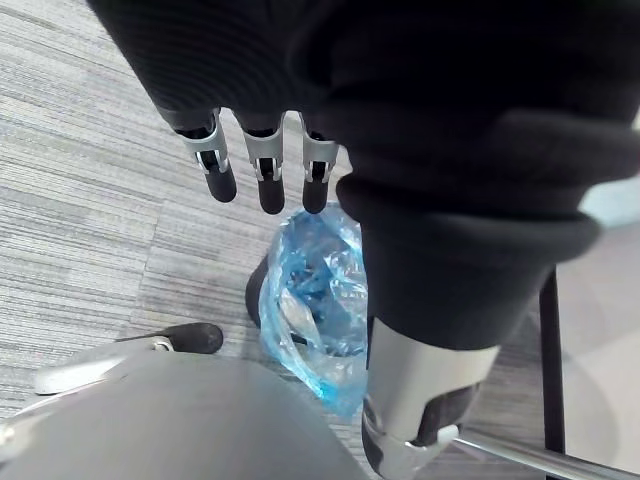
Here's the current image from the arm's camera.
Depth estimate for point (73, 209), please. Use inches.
Roughly 19.9 in
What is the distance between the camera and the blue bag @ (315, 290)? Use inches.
Roughly 19.5 in
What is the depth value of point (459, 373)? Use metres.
Roughly 0.081 m
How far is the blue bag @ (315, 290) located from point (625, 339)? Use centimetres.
Roughly 81.3 cm
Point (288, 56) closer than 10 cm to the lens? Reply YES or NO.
YES
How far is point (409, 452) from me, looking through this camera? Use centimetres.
Roughly 10.8 cm
